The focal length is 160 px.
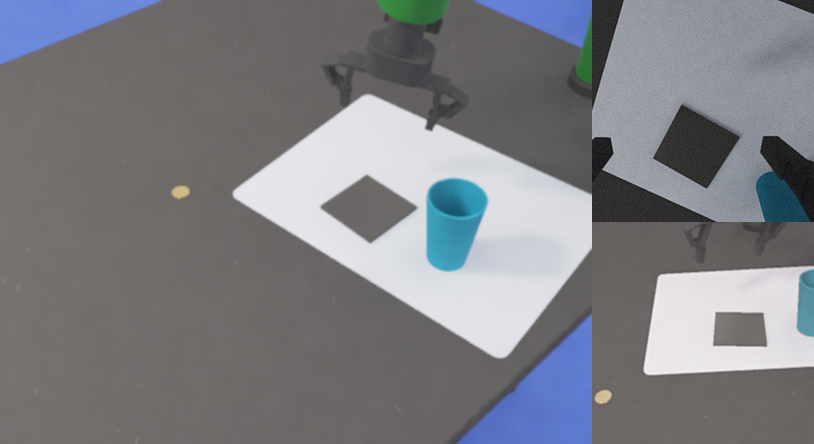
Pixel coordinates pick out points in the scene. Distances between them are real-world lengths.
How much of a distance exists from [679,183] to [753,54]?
0.210m

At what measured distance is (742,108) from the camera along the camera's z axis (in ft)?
0.722

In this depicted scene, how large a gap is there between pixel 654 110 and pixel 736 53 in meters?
0.135

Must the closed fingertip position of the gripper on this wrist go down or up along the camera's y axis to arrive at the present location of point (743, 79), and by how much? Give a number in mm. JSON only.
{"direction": "up", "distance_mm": 63}

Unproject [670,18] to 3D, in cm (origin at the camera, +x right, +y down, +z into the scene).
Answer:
(-4.1, -12.0, 20.4)

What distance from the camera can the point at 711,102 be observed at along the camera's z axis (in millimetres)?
220

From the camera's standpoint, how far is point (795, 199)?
0.556ft

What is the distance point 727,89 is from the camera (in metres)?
0.216

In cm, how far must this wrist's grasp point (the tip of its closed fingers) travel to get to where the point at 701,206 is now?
18.7

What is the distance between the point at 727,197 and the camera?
24.3 centimetres

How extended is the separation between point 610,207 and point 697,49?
284 mm

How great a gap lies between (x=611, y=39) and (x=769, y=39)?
0.207m

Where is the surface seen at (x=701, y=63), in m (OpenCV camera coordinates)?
(-0.001, -0.063, 0.212)

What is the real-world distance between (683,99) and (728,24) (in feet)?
0.366

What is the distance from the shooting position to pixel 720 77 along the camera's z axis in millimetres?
214

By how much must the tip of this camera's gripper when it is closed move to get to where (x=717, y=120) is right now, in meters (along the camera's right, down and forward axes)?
(0.031, -0.009, 0.117)

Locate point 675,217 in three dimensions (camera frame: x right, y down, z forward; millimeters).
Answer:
(-45, 170, 253)

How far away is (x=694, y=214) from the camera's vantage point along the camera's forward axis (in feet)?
0.822

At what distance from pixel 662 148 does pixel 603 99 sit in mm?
113

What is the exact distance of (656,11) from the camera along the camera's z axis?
0.666ft

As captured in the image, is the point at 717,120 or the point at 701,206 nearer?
the point at 717,120

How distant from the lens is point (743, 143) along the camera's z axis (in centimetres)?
22.8
